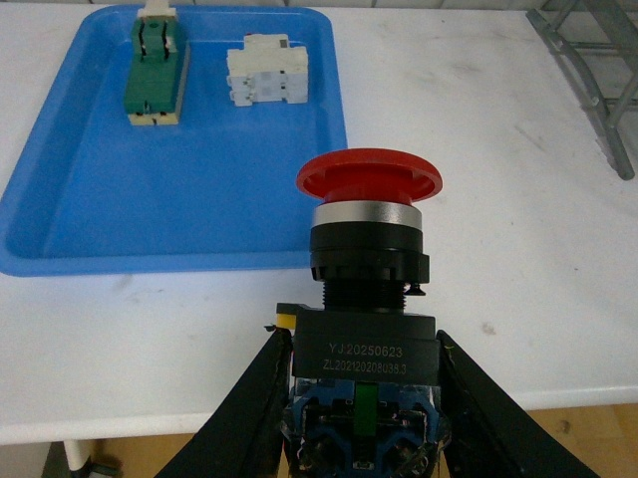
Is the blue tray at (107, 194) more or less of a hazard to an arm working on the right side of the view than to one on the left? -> less
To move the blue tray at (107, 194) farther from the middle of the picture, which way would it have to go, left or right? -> left
